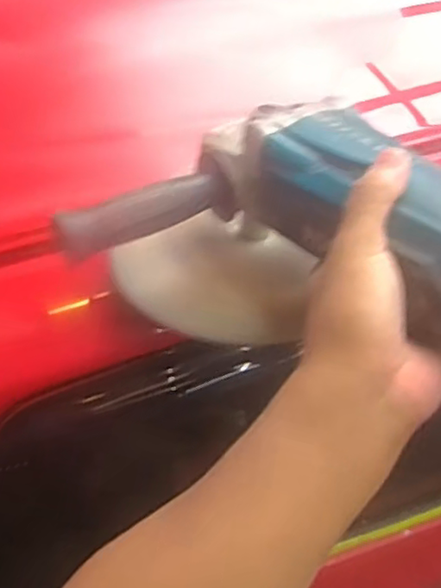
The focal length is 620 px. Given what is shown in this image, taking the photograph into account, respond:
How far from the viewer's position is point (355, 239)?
12.66 inches

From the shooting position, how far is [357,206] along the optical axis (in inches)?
12.88

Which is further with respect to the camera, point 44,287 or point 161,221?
point 44,287

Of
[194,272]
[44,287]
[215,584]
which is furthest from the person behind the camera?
[44,287]

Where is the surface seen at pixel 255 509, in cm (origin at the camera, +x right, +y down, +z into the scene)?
(1.6, 10.3, 30.9)

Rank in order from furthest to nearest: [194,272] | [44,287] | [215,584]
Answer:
[44,287]
[194,272]
[215,584]

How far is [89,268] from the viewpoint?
0.60 meters

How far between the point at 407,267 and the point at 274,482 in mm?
127

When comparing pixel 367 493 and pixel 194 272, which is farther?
pixel 194 272

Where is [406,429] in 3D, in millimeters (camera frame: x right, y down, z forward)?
(90, 66, 319)

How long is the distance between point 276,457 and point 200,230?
0.809 ft

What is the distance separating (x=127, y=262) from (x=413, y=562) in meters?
1.62

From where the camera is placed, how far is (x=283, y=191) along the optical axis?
1.294 feet

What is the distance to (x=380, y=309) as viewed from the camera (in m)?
0.31

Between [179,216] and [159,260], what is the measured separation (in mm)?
83

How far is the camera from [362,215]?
0.32m

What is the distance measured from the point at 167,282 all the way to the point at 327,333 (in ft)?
0.57

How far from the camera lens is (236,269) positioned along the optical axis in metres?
0.48

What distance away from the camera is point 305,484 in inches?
12.19

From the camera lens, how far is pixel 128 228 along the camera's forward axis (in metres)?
0.38

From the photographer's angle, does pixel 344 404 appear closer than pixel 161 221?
Yes

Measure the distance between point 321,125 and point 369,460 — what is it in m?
0.20

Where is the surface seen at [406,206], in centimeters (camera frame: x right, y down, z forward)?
(9.8, -4.7, 33.4)
